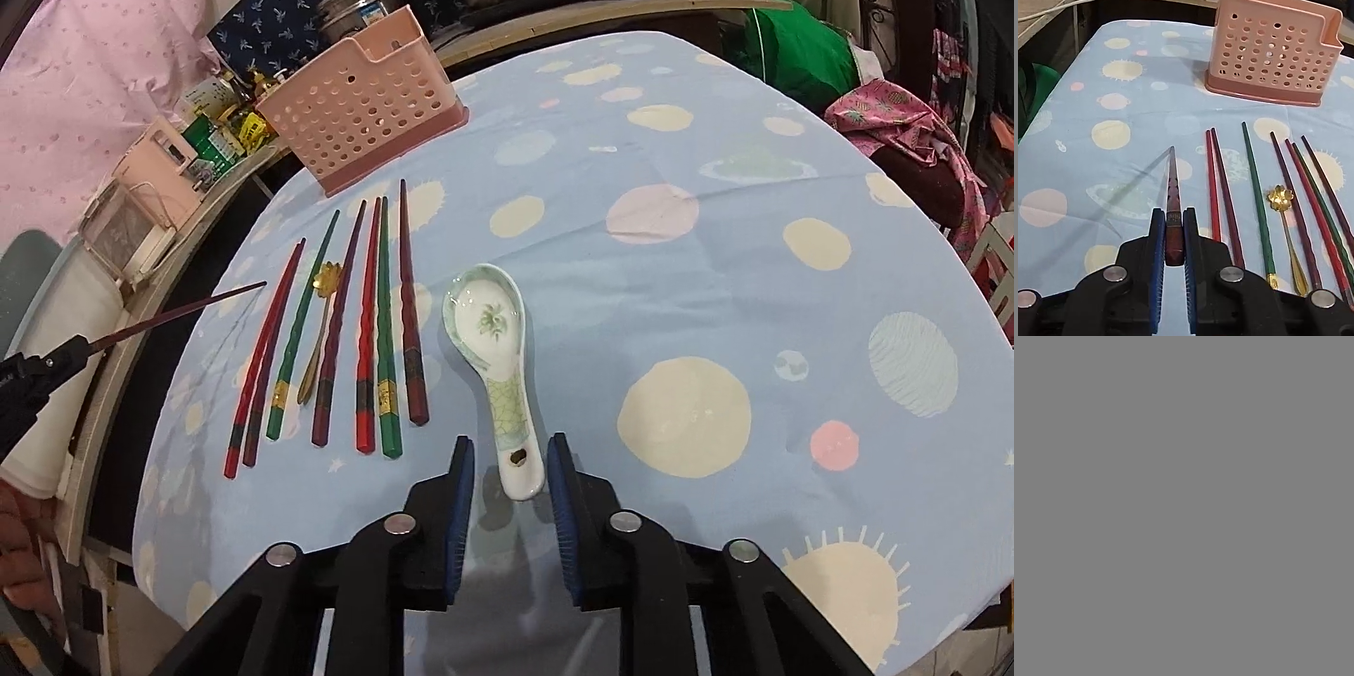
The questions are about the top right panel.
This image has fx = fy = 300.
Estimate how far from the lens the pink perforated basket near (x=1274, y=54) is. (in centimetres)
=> 36.3 centimetres
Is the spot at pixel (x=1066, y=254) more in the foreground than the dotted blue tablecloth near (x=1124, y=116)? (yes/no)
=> yes
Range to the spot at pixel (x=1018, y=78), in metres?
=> 0.582 metres
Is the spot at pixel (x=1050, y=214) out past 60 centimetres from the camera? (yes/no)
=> no
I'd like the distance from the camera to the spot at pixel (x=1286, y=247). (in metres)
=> 0.271 metres
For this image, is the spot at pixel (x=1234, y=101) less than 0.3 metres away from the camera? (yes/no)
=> no
